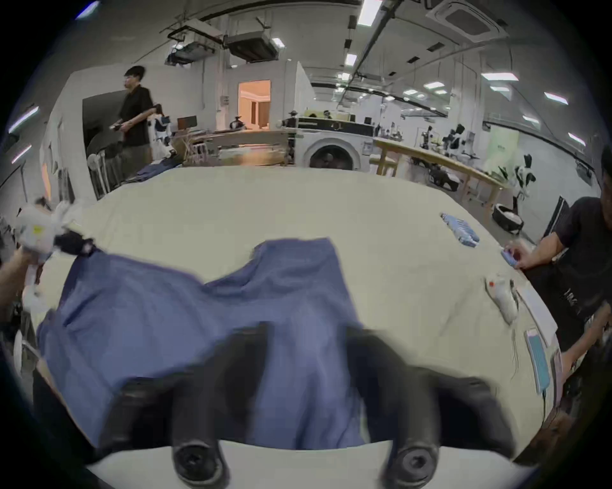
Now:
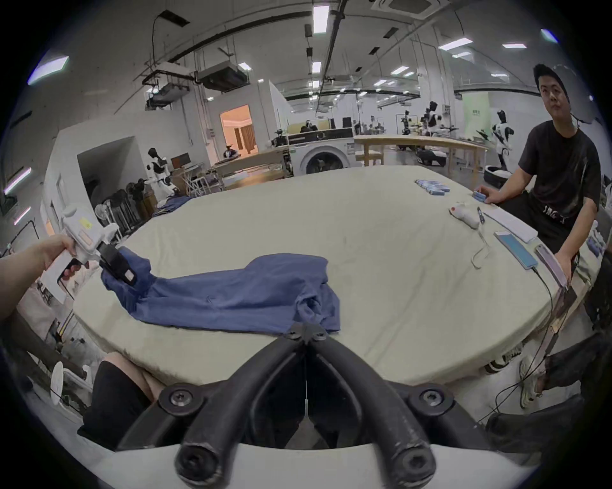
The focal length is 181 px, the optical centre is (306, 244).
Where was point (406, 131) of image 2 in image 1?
[425, 146]
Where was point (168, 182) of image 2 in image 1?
[167, 143]
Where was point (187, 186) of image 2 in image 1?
[186, 149]
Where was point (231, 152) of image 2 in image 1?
[238, 124]
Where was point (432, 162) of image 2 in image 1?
[444, 184]
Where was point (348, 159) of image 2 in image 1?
[360, 160]
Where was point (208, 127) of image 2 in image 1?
[223, 94]
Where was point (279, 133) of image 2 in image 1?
[293, 114]
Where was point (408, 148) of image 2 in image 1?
[422, 164]
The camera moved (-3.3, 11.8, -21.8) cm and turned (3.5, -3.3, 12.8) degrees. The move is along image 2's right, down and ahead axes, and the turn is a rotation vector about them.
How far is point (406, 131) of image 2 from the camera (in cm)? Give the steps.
In image 1: (425, 146)
Lens distortion: too large to triangulate
Depth ≈ 485.4 cm
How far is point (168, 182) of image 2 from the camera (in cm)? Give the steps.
In image 1: (167, 143)
Lens distortion: too large to triangulate
Depth ≈ 305.6 cm
